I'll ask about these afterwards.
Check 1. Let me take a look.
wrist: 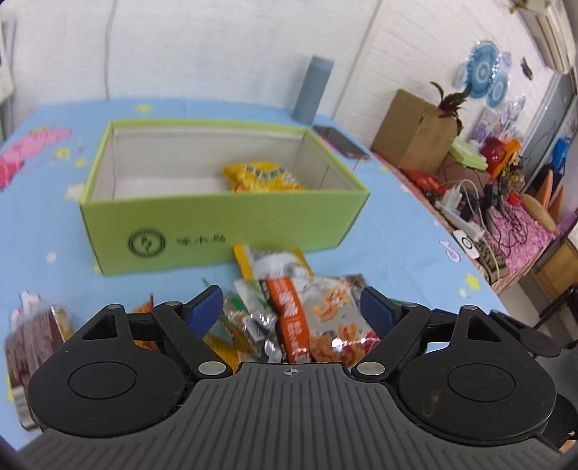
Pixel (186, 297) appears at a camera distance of 23.2 cm.
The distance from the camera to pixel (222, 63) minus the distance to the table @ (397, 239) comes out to 15.6 cm.
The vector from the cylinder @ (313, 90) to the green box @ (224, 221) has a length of 53.0 cm.
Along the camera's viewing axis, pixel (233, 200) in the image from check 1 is 22.0 cm out.
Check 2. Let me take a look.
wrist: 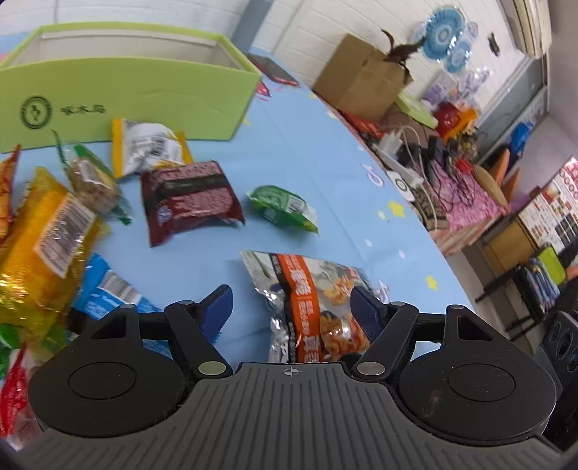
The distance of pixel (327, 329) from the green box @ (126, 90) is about 25.3 cm.
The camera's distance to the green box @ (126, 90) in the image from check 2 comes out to 18.6 cm.
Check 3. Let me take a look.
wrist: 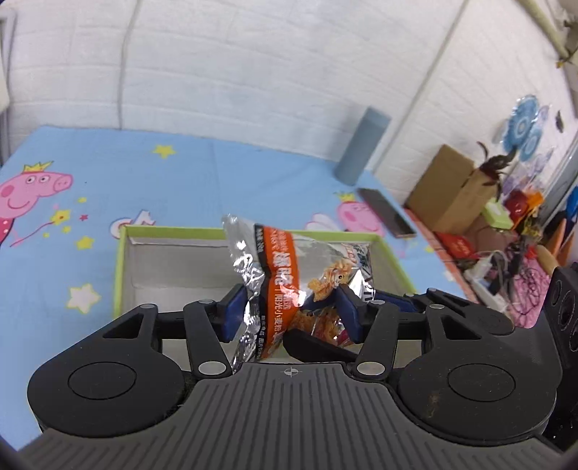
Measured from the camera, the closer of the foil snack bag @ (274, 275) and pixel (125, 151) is the foil snack bag @ (274, 275).
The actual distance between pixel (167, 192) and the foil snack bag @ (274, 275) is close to 30.1 cm.
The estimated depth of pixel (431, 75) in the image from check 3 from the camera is 56.5 cm.
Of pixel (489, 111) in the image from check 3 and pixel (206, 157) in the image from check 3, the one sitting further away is pixel (489, 111) in the image from check 3.
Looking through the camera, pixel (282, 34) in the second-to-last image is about 67.2 cm away.
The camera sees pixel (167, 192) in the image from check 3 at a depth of 36.9 cm.
